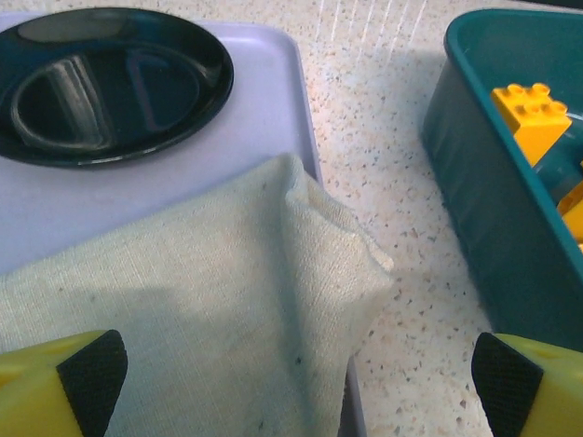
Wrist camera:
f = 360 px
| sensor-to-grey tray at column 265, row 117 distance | 22.8 cm |
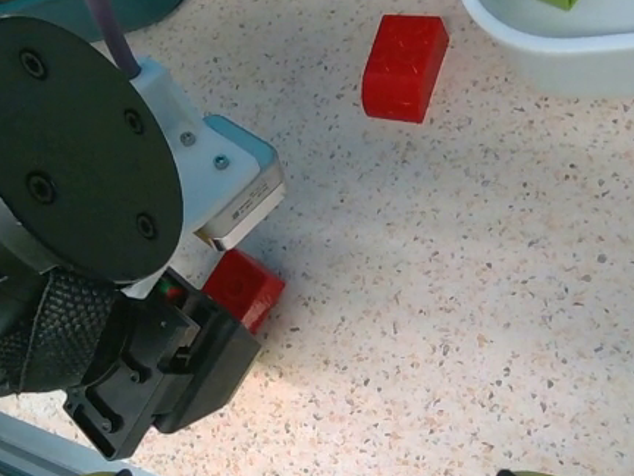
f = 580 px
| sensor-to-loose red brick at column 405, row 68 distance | 28.8 cm |
